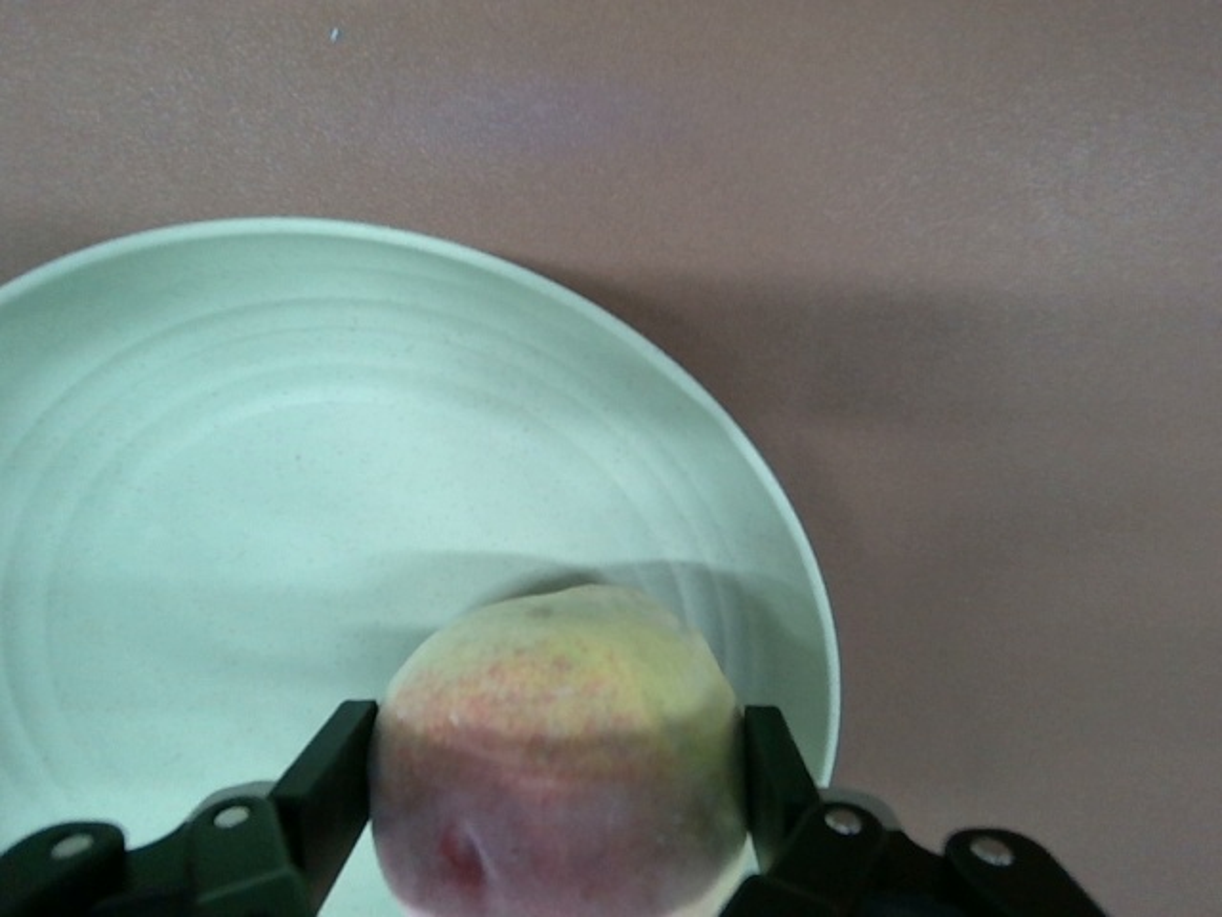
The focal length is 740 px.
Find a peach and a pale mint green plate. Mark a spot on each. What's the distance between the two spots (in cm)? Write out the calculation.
Peach: pixel (558, 753), depth ≈ 12.5 cm
Pale mint green plate: pixel (294, 440), depth ≈ 17.0 cm
Gap across the image ≈ 8.4 cm
Depth gap = 17.0 − 12.5 = 4.5 cm
Total distance = √(gap across the image² + depth gap²) = √(8.4² + 4.5²) = 9.5 cm
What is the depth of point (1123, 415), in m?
0.179
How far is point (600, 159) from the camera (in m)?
0.159
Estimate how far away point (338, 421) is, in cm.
16.9
